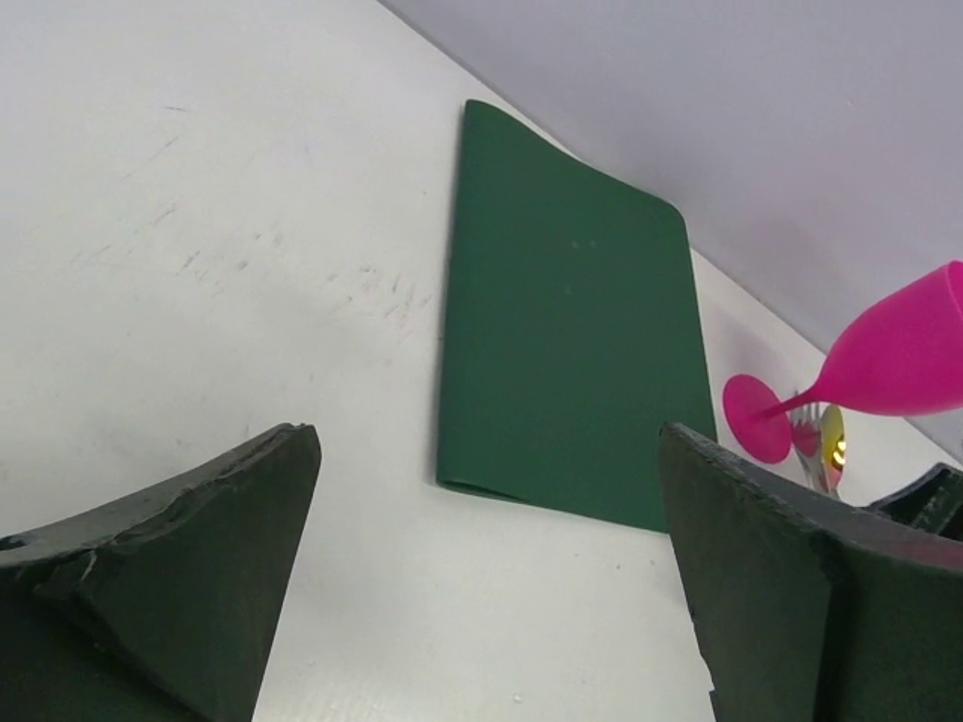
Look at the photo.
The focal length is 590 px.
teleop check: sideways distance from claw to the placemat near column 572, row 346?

right 2.3 in

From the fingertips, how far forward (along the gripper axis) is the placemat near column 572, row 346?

7.2 in

